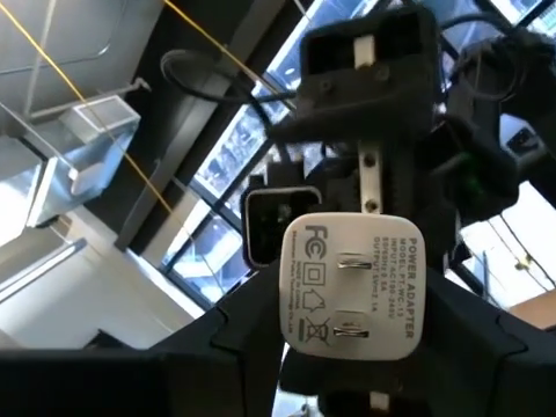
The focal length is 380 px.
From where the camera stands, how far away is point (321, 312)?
0.082 m

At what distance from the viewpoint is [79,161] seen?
3089mm

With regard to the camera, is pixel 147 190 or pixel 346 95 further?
pixel 147 190

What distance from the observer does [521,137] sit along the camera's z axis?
816 mm

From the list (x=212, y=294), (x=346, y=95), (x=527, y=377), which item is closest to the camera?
(x=527, y=377)

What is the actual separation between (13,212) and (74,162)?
60.6 cm

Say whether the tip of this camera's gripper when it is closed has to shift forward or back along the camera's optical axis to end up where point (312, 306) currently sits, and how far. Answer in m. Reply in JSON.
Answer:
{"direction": "back", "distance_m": 0.026}

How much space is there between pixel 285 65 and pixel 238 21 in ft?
1.759

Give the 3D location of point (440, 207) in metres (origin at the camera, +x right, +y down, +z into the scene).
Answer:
(0.077, 0.000, 0.172)

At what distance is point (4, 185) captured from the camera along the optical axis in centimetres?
271.4

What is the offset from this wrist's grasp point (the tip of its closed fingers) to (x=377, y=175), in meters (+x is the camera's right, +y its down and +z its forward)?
(0.025, -0.035, 0.058)

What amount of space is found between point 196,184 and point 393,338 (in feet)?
14.189

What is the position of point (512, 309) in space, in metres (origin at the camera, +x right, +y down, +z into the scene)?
(0.455, 0.197, 0.686)

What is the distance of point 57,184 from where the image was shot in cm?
319.9

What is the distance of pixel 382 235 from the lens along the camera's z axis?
0.262 feet

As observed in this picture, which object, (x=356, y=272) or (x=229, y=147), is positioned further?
(x=229, y=147)

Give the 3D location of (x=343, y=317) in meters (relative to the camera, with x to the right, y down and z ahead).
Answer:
(0.014, 0.024, 0.081)

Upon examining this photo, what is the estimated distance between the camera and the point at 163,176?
13.790 feet

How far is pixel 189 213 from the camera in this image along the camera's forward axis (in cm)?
450.3

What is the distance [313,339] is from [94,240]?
5364mm

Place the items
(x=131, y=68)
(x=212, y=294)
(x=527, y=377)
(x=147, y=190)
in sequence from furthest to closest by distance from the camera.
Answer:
1. (x=212, y=294)
2. (x=147, y=190)
3. (x=131, y=68)
4. (x=527, y=377)

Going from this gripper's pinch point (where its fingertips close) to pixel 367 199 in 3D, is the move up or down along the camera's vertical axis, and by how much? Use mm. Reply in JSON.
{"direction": "up", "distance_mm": 24}

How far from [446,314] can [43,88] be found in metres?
3.457

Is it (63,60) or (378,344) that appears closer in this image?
(378,344)

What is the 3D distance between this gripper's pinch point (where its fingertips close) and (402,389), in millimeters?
85

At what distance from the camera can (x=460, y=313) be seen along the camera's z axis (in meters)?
0.069

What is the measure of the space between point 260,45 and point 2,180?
88.11 inches
